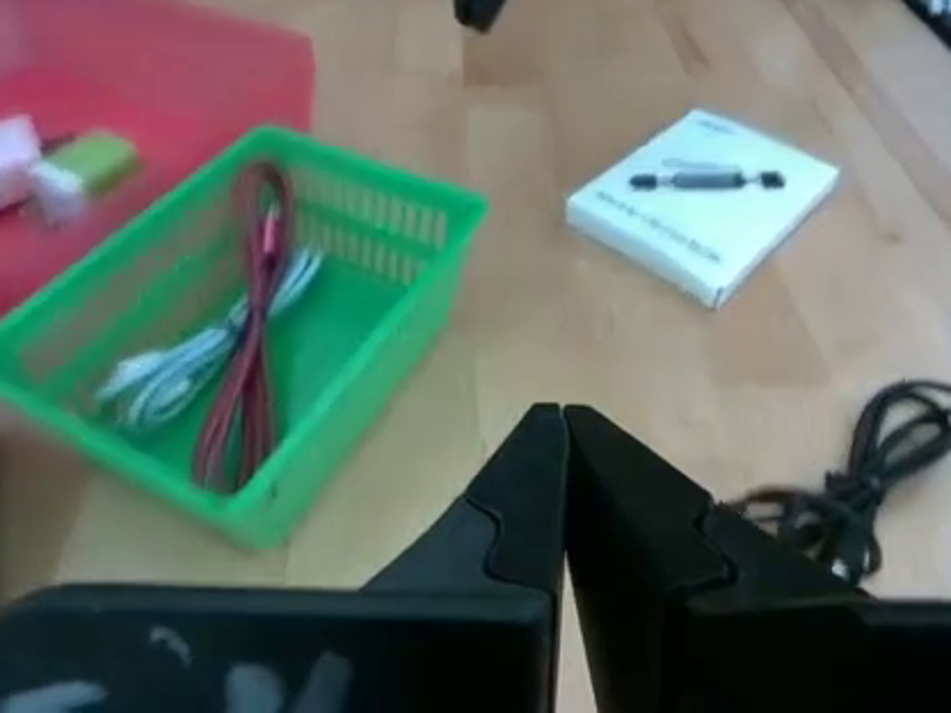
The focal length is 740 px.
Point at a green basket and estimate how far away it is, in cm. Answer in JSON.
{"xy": [387, 220], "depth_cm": 30.9}
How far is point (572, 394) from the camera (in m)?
0.290
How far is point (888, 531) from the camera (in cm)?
25.0
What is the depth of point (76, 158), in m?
0.342
